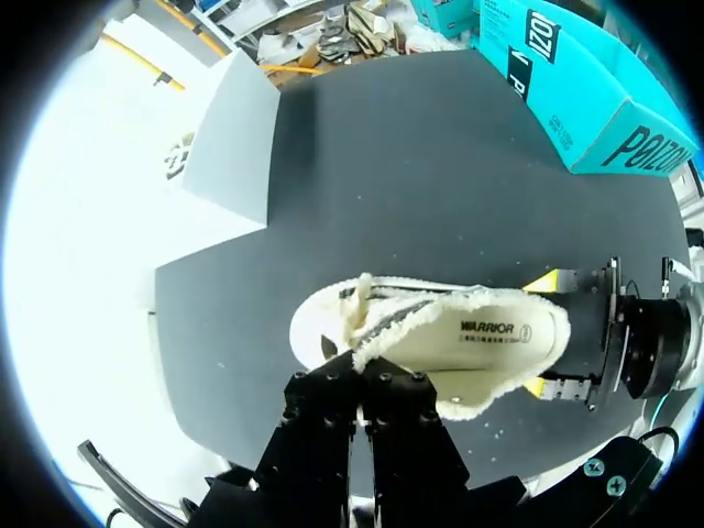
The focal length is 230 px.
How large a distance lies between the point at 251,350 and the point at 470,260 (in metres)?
0.29

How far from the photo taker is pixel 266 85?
282mm

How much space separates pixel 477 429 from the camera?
0.610 ft

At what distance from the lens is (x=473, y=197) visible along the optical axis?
0.722 feet

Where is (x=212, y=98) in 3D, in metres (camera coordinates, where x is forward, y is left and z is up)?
(0.176, 0.173, 0.204)

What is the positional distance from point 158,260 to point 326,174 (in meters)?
0.37

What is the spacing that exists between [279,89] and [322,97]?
128 mm

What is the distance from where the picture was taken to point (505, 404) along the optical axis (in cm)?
18.2

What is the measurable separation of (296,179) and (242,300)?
0.18 meters

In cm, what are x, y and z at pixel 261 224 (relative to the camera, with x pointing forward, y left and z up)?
(27.9, 12.6, 5.9)

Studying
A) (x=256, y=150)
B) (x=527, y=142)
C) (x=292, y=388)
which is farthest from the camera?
(x=256, y=150)

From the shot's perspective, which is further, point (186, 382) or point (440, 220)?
point (186, 382)

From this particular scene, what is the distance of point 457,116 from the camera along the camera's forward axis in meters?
0.23

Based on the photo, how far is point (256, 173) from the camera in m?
0.27

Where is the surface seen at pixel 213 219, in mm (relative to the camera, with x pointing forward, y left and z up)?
(232, 171, 61)

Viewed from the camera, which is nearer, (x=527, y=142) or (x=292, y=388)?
(x=292, y=388)

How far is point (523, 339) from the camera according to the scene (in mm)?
165

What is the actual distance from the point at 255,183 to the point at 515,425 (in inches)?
17.03

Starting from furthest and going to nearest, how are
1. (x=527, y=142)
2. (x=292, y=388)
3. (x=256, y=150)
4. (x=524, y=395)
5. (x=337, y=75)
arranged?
(x=337, y=75) → (x=256, y=150) → (x=527, y=142) → (x=524, y=395) → (x=292, y=388)

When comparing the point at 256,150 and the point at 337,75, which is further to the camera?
the point at 337,75

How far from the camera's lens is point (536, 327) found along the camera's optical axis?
160mm

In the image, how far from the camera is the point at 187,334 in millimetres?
326

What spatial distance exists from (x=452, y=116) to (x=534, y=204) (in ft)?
0.49
